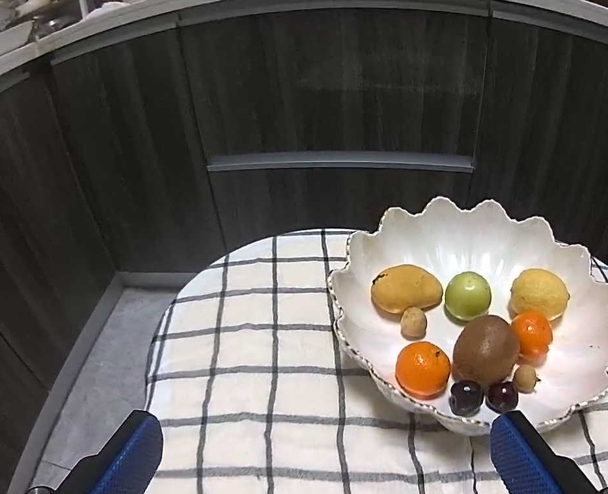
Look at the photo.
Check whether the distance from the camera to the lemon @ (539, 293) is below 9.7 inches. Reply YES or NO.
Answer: NO.
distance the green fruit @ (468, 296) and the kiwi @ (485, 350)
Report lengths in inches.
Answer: 2.9 inches
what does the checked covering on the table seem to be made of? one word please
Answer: fabric
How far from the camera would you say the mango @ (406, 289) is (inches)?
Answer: Close to 14.8 inches.
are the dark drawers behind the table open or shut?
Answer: the drawers are shut.
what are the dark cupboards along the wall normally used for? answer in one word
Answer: storage
